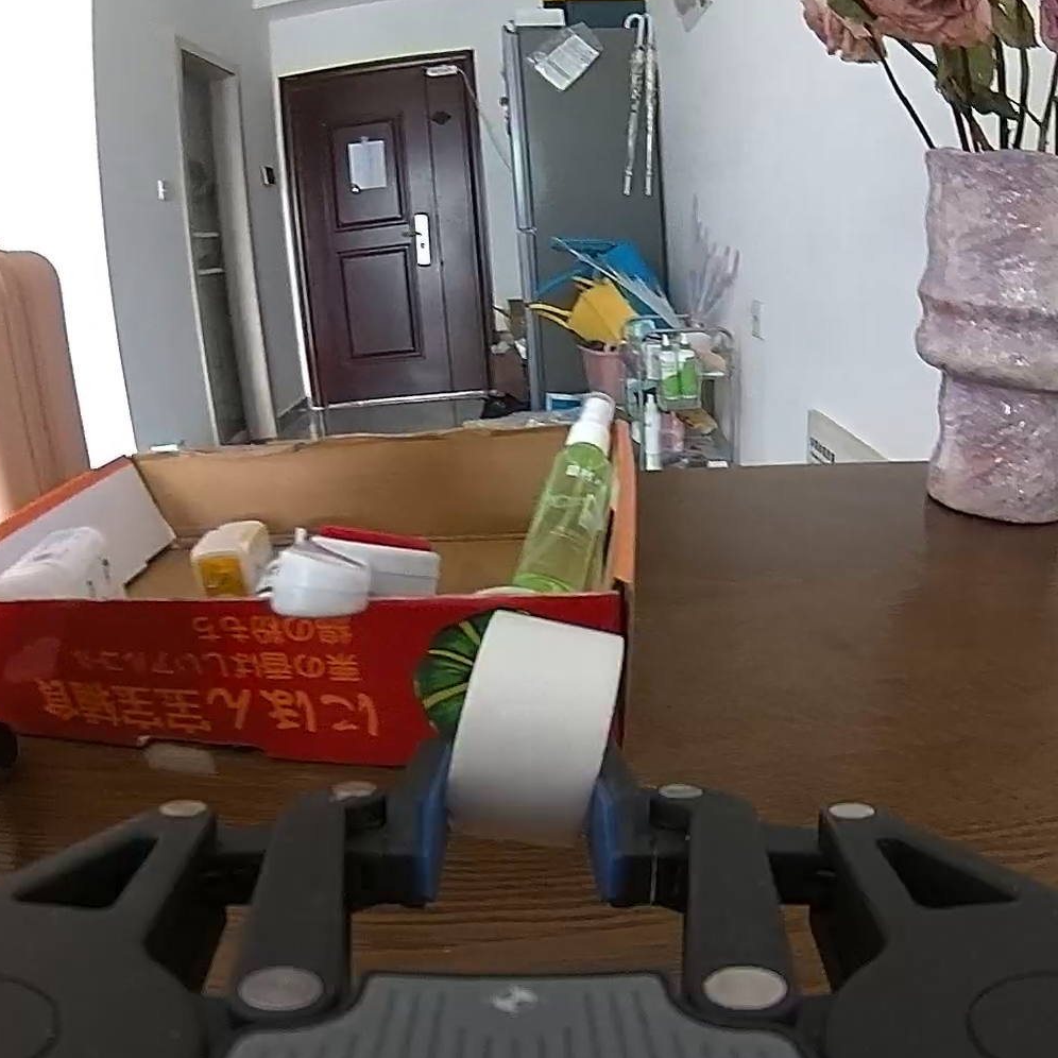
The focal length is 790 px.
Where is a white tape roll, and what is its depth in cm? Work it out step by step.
Pixel: (546, 683)
Edges: (509, 839), (558, 623)
Size in the image = √((558 − 509)² + (839 − 623)²) = 221 px
Real size ≈ 3.6 cm
Depth = focal length × real size / size in the image = 790 × 3.6 / 221 = 12.9 cm
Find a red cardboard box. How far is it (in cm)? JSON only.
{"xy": [181, 664], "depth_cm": 26.5}
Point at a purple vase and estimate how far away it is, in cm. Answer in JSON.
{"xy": [1012, 290], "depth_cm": 38.3}
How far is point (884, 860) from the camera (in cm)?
7.4
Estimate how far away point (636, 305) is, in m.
2.379
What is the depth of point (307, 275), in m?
4.446
